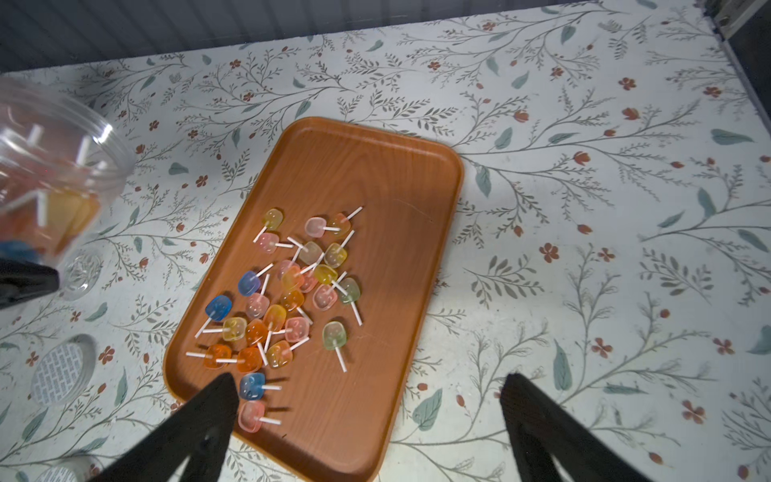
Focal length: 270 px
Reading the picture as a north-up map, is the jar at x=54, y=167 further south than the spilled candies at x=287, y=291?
No.
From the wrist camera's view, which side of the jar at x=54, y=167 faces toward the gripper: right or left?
Right.
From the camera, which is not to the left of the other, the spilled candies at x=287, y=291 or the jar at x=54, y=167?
The spilled candies.
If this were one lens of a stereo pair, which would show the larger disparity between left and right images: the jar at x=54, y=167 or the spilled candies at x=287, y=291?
The jar.
